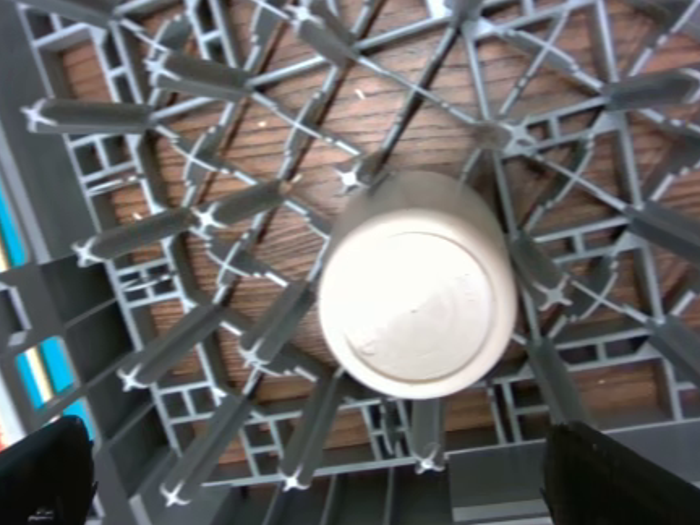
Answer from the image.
the dish rack at 417,485 approach-axis distance ahead of gripper (inches) = 4.6
shift to point the gripper at the dish rack at 417,485 (inches) = right: 1.9, then down: 5.5
